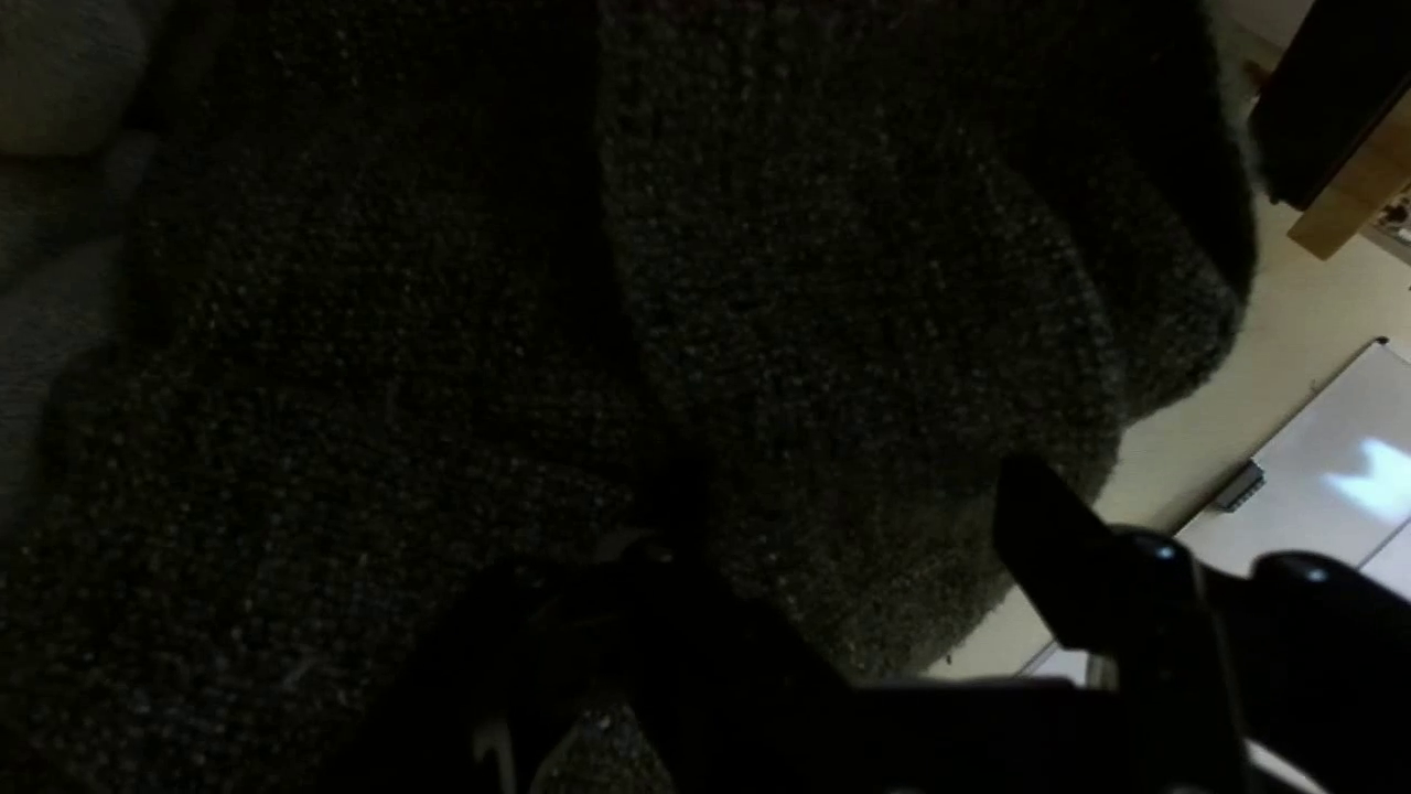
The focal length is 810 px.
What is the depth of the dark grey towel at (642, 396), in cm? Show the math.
Real size ~ 23.4 cm
Opposite edges: (55, 396), (1181, 396)
Size in the image = 1181 - 55 = 1126 px
Depth = focal length * real size / size in the image = 810 * 23.4 / 1126 = 16.8 cm
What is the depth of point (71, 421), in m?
0.153
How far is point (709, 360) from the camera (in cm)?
15.6
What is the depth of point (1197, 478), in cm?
185.8
